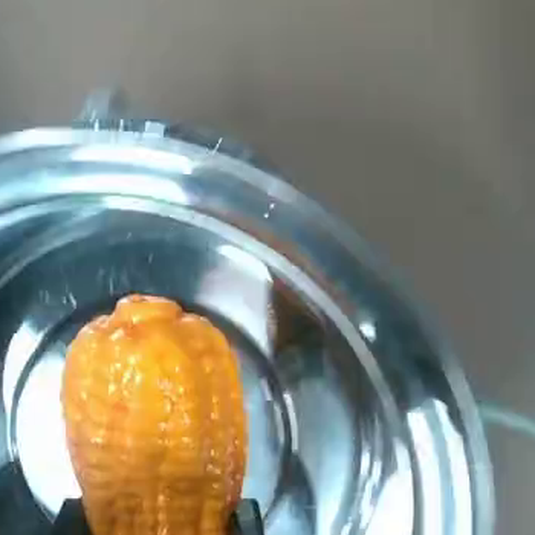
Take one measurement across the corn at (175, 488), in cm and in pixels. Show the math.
True size ≈ 3.6 cm
Opposite edges: (81, 488), (240, 488)
Apparent size = 240 − 81 = 159 px
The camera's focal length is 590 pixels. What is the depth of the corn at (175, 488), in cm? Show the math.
Distance from the camera = focal length × true size / apparent size = 590 × 3.6 / 159 = 13.4 cm
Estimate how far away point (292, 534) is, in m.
0.192
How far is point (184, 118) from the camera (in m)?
0.299
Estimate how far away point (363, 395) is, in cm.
16.9
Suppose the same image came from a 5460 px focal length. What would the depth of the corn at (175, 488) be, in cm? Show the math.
Distance from the camera = focal length × true size / apparent size = 5460 × 3.6 / 159 = 123.6 cm
